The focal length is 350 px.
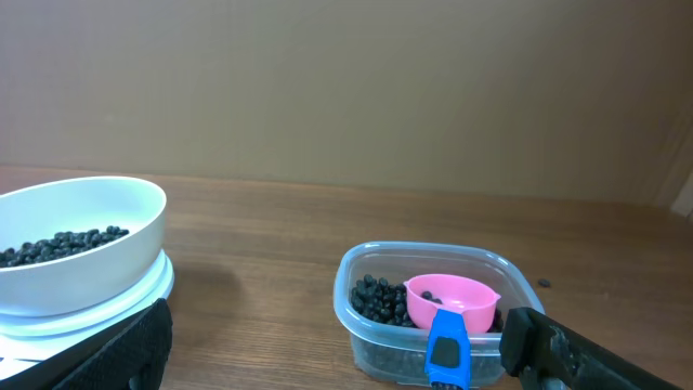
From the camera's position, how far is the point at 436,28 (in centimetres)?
52.9

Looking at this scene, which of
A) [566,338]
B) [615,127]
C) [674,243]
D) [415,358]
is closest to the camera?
[566,338]

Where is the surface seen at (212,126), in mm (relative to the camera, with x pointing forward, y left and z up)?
(614, 228, 120)

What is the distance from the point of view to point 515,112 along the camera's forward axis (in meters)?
0.573

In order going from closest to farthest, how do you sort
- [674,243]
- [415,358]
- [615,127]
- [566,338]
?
1. [566,338]
2. [415,358]
3. [674,243]
4. [615,127]

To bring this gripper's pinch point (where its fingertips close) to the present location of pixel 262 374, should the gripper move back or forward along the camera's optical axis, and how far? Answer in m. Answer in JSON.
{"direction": "forward", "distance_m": 0.194}

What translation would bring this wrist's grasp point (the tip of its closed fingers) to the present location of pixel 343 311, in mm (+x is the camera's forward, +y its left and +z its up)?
(165, -1, -52)

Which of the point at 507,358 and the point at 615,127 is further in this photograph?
the point at 615,127

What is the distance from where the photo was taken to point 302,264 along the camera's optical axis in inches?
16.67

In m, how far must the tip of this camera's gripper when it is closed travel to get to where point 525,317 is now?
0.047

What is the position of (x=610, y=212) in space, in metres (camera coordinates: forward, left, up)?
(0.590, -0.454, -0.031)

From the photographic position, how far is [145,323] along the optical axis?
8.3 centimetres

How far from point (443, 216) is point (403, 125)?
166 millimetres

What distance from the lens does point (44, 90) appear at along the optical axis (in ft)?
1.991

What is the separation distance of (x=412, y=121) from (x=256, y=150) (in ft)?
0.909

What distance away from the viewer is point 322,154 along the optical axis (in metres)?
0.624

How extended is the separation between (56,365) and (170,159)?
0.649m

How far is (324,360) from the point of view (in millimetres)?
304

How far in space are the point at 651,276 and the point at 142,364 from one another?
557 millimetres

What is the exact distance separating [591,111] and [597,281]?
0.297 meters

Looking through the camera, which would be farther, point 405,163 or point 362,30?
point 405,163

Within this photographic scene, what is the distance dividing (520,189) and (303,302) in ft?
1.513

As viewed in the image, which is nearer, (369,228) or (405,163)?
(369,228)

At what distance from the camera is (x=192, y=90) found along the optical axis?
1.938 feet

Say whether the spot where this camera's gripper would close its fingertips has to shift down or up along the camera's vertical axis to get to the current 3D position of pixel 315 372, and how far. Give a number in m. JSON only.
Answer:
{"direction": "down", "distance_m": 0.114}

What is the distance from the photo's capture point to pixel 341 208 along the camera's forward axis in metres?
0.560

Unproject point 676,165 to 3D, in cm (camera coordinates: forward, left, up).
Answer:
(59.2, -56.8, 5.0)
